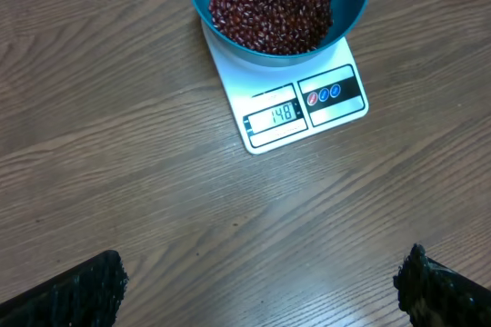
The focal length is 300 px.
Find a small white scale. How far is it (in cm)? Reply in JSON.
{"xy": [292, 101], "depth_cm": 33.5}
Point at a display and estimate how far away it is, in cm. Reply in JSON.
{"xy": [276, 116], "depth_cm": 33.4}
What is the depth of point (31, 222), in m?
0.320
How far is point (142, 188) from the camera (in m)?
0.332
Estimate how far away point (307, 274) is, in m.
0.338
